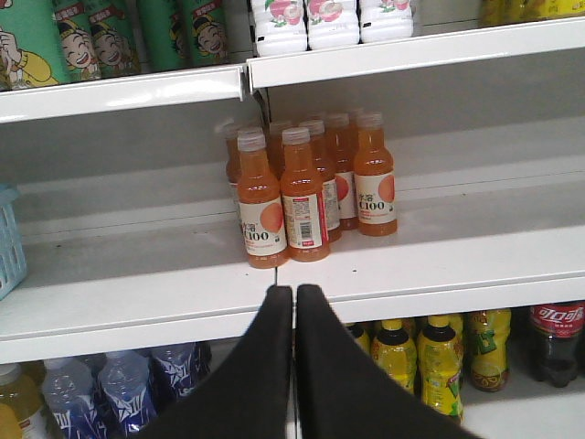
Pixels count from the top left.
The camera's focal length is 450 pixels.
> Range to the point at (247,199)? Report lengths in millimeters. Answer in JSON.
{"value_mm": 644}
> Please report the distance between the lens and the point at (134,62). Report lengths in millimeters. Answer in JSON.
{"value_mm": 734}
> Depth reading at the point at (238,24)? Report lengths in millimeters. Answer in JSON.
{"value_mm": 796}
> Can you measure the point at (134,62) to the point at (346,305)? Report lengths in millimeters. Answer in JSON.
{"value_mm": 509}
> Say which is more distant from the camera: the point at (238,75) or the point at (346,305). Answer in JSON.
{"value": "point at (346,305)"}
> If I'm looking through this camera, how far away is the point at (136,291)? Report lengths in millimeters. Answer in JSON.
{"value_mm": 656}
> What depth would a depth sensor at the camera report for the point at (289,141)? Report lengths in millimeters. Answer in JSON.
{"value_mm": 636}
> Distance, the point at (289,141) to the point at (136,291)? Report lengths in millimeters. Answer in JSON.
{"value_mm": 308}
